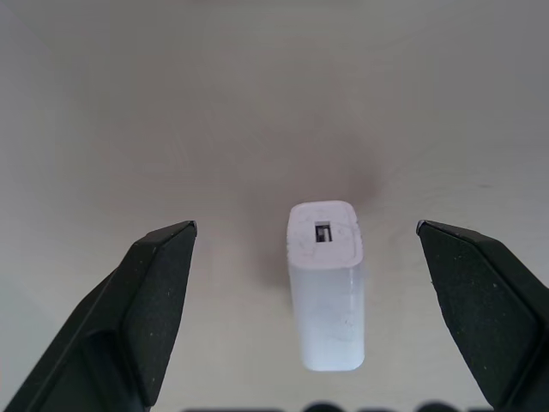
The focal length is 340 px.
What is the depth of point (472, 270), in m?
0.07
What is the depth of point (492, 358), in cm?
6.9
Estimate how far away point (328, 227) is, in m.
0.11
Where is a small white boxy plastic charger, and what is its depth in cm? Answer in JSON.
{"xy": [326, 291], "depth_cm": 10.4}
